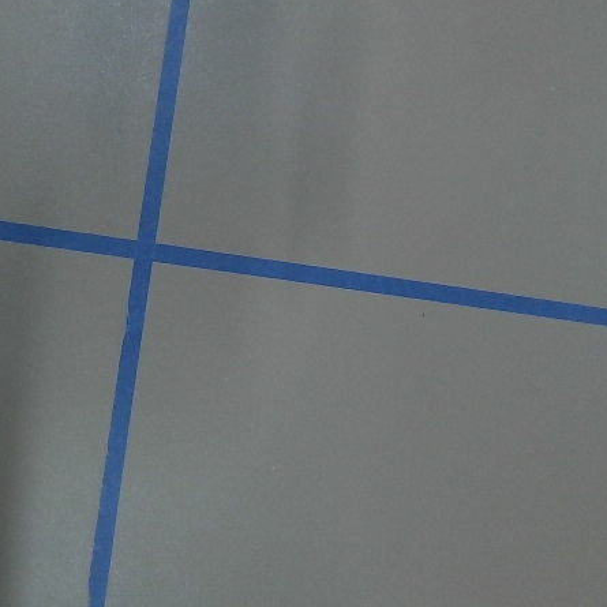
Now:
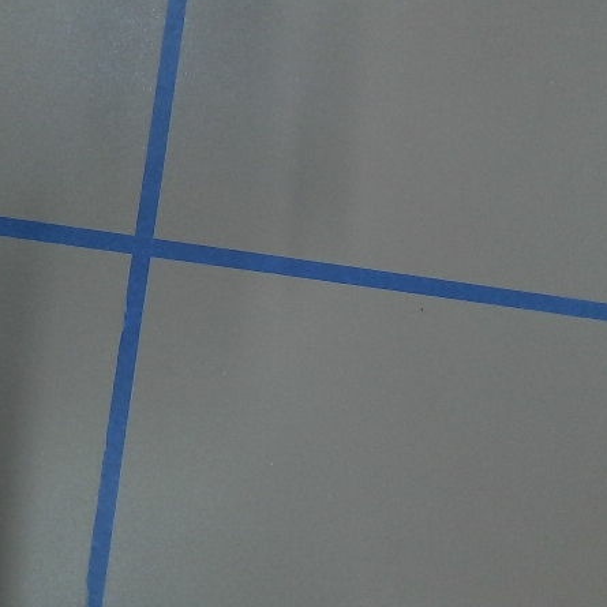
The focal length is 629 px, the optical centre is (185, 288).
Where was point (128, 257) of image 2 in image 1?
[130, 261]
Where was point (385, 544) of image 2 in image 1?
[386, 549]
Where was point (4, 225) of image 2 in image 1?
[7, 230]
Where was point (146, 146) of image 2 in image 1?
[148, 151]
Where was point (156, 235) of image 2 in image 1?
[158, 240]
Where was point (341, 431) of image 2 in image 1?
[343, 436]
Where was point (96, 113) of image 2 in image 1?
[98, 119]
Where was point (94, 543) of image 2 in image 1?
[96, 548]
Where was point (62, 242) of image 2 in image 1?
[64, 246]
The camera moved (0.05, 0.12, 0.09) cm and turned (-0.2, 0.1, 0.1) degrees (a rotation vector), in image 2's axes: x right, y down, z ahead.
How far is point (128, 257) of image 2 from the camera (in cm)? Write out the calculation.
In image 1: (130, 261)
Lens distortion: small
Without the rotation = (130, 261) rotated by (0.2, -0.1, -0.1) degrees = (129, 259)
Disparity in y = 259 - 257 = 2 px, too small to triangulate
Depth ~ 34.2 cm
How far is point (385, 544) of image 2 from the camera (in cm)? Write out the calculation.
In image 1: (386, 549)
Lens distortion: small
Without the rotation = (386, 549) rotated by (0.2, -0.1, -0.1) degrees = (385, 546)
Disparity in y = 546 - 544 = 2 px, too small to triangulate
Depth ~ 36.0 cm
